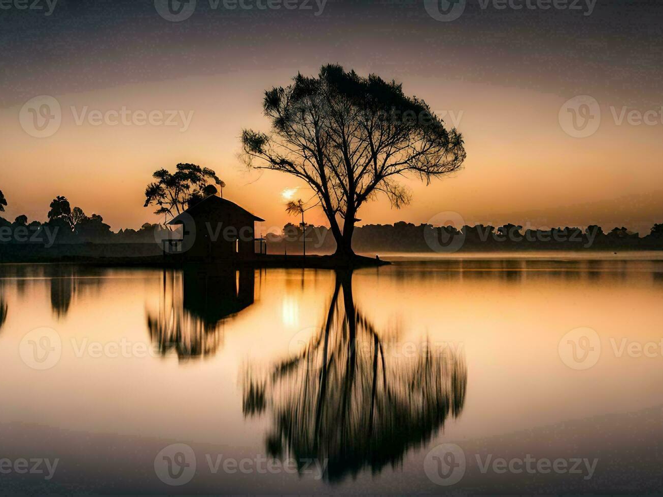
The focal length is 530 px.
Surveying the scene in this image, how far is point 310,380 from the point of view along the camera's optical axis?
6.65 metres

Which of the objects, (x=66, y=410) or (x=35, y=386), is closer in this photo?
(x=66, y=410)

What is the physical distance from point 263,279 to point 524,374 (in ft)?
75.3

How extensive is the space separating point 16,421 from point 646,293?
63.2ft

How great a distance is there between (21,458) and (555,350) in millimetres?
7411

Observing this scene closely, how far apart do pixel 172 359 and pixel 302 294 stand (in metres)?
11.1

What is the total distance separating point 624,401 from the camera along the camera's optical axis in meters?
5.72

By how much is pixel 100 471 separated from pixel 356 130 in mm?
39214

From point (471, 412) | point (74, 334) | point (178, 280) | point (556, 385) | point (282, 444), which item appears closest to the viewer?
point (282, 444)

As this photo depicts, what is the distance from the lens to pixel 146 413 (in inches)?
213

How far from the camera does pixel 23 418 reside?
5.34 m

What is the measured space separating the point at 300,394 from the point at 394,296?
12096 mm

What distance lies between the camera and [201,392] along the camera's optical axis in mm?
6193

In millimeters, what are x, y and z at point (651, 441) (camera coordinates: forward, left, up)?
(4490, -2747, -1656)

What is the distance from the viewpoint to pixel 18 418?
17.4 ft

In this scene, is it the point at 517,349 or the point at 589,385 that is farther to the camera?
the point at 517,349

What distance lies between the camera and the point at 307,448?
4417mm

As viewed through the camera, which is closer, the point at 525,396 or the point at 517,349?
the point at 525,396

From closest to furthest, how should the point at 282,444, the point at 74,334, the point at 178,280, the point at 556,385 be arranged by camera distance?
the point at 282,444 → the point at 556,385 → the point at 74,334 → the point at 178,280

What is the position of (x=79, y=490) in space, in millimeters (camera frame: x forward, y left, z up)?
(3771, 1763, -1695)

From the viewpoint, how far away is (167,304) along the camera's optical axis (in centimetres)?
1563

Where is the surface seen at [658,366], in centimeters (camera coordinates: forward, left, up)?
(750, -468, -169)

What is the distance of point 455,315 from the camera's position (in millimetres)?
12779
